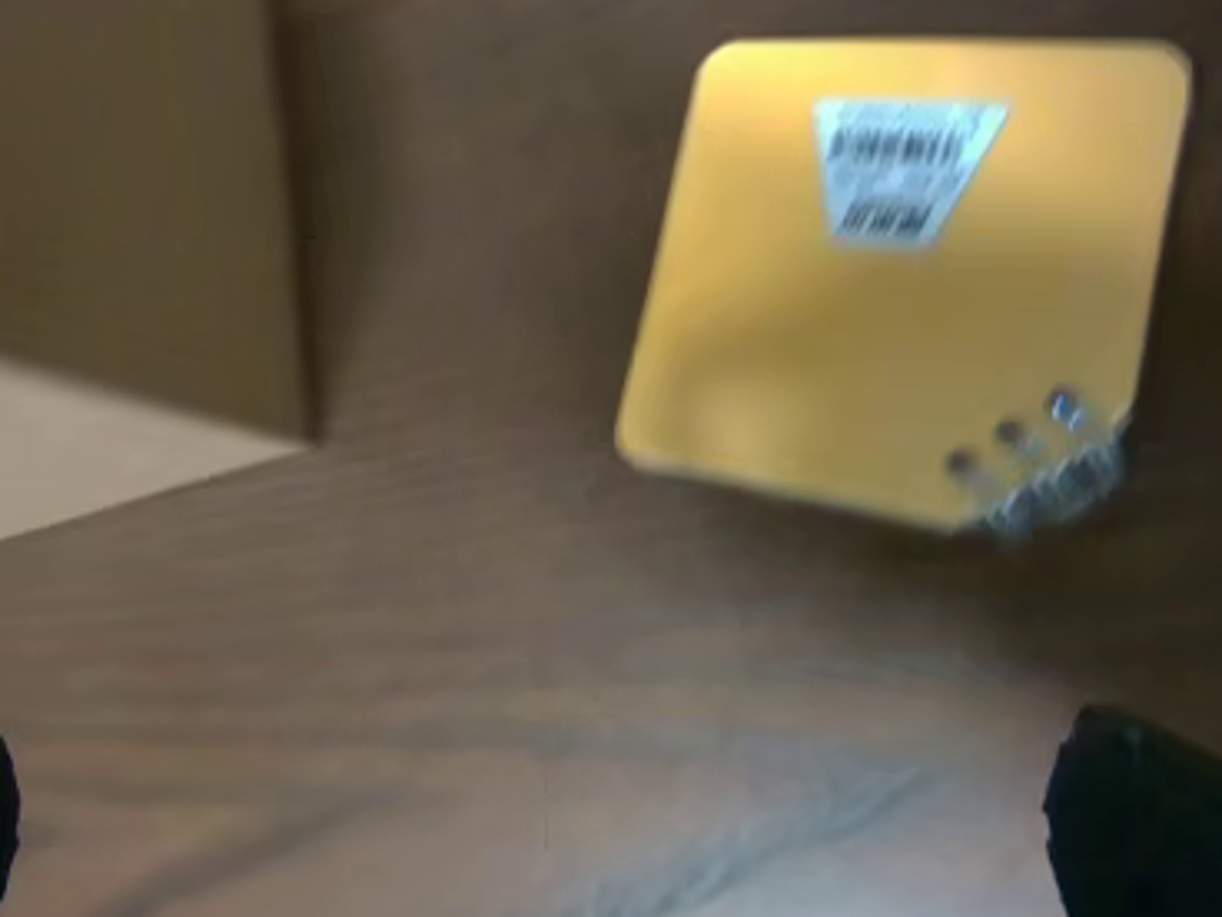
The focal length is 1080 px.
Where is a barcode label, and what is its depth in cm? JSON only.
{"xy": [908, 147], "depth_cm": 17.7}
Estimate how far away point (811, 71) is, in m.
0.188
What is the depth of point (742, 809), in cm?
18.2
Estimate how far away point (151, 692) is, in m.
0.240
